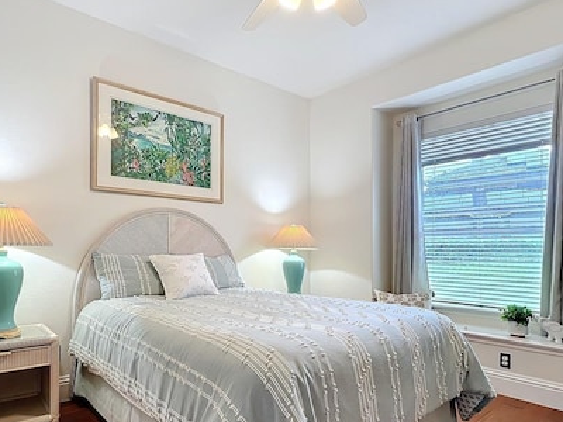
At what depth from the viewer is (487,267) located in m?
3.52

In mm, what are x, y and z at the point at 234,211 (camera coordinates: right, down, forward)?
(-500, 24, 3665)

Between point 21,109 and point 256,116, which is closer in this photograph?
point 21,109

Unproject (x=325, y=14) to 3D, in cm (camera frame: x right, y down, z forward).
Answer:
(29, -143, 300)

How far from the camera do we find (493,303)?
11.4ft

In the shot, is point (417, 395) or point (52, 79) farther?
point (52, 79)

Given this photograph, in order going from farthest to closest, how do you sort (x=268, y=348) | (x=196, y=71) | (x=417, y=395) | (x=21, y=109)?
(x=196, y=71) > (x=21, y=109) > (x=417, y=395) > (x=268, y=348)

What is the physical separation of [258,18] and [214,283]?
1.89 m

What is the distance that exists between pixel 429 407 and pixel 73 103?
9.56ft

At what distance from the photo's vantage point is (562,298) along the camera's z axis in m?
2.93

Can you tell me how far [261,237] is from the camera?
3898 millimetres

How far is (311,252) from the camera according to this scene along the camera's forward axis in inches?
175

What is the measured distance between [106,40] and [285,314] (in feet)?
8.21

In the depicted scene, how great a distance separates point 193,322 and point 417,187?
291 centimetres

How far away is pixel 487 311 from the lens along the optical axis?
348 cm

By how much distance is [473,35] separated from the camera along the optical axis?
133 inches

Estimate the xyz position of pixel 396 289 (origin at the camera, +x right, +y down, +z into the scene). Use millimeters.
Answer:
(1121, 816, 3867)

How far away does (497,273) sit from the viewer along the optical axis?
3.46 meters

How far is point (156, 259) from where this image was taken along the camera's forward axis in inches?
105

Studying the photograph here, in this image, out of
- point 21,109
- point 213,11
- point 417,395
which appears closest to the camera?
point 417,395

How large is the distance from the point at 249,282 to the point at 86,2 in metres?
2.68

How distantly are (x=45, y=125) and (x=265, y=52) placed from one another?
197cm
